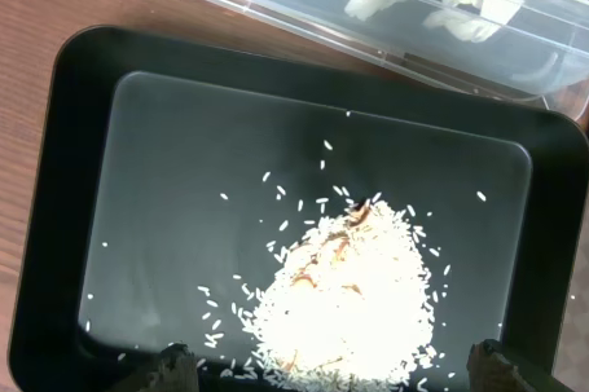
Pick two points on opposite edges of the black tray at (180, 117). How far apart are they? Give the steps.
True size ≈ 27.3 cm
Edge pixels: (33, 207), (563, 306)
Size in pixels = sqrt((563 - 33)^2 + (306 - 207)^2) = 539 px
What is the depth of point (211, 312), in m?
0.243
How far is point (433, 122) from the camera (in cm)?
24.4
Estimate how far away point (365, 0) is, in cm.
21.5
